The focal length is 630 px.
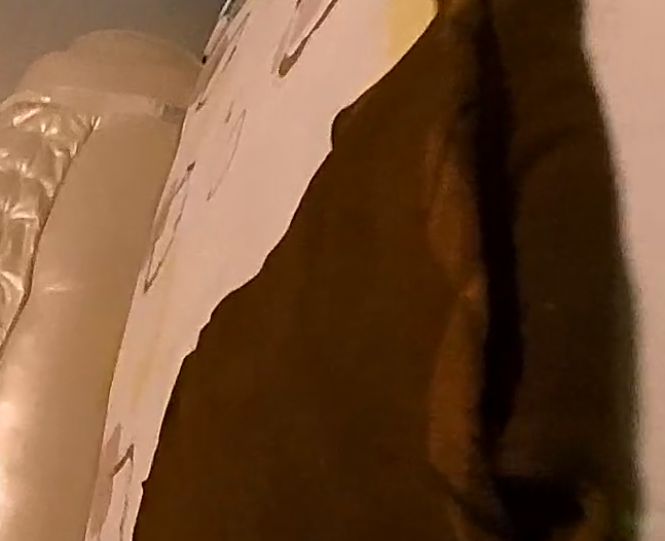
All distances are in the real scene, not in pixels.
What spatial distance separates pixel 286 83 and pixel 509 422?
1.619 feet

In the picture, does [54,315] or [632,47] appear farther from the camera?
[54,315]

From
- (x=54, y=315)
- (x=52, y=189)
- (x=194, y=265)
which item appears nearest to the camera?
(x=194, y=265)

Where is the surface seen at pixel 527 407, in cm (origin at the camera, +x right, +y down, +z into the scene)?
(3.7, 2.6, 11.3)

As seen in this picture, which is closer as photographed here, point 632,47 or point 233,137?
point 632,47

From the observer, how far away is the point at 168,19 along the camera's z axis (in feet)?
7.410

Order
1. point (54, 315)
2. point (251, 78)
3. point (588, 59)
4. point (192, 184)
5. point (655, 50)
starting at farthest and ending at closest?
point (54, 315) > point (192, 184) > point (251, 78) > point (588, 59) > point (655, 50)

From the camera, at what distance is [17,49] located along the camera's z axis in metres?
1.975

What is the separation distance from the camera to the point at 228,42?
160.0 centimetres

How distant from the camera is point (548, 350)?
0.384 ft

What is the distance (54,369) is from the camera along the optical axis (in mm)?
1204

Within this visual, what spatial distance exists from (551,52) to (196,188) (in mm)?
833

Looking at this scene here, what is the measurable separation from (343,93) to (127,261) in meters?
1.133

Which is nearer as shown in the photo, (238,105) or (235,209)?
(235,209)

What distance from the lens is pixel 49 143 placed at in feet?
5.156

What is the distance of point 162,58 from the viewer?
1.822 metres

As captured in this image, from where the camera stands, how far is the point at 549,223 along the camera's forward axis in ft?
0.431

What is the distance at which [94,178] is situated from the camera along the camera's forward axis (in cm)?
151.6

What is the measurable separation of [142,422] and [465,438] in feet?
2.320

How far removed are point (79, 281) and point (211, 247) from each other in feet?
2.795

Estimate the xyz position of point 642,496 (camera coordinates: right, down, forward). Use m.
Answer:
(0.052, 0.037, 0.092)

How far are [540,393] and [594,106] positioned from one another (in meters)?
0.075

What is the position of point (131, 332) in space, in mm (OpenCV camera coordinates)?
(-394, 106, 1180)
